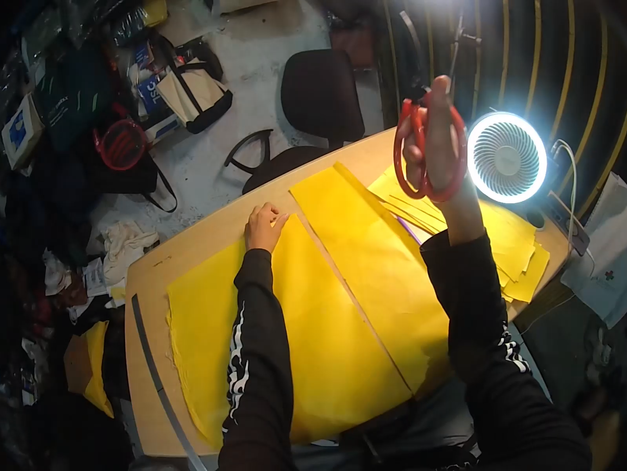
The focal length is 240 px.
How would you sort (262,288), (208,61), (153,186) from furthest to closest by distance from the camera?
1. (153,186)
2. (208,61)
3. (262,288)

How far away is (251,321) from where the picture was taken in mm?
358

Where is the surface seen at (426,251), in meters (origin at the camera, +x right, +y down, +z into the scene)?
(0.141, 0.020, 0.276)

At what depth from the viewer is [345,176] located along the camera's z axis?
56.7 cm

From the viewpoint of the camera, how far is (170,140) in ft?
3.043

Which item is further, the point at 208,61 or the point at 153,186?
the point at 153,186

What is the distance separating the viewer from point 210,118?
88.3 cm

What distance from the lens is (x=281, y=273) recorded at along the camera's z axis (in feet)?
1.483

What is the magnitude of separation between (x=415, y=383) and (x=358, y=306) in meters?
0.163

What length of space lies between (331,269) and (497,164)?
401 millimetres

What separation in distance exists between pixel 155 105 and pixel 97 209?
79.8 cm

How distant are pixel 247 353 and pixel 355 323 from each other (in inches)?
6.95

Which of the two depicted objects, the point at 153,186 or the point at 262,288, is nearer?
the point at 262,288

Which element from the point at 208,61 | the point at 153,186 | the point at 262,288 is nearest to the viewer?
the point at 262,288

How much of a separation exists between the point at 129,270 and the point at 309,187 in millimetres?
644

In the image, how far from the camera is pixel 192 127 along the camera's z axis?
2.710ft

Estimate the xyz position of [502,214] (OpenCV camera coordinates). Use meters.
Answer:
(0.383, -0.046, 0.376)

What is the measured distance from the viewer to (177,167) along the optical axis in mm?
1091

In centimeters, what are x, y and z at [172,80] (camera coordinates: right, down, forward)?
(-54.4, -60.3, 66.9)

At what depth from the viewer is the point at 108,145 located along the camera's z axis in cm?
67.0

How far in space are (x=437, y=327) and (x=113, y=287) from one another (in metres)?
1.587

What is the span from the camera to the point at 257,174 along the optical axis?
3.880 feet
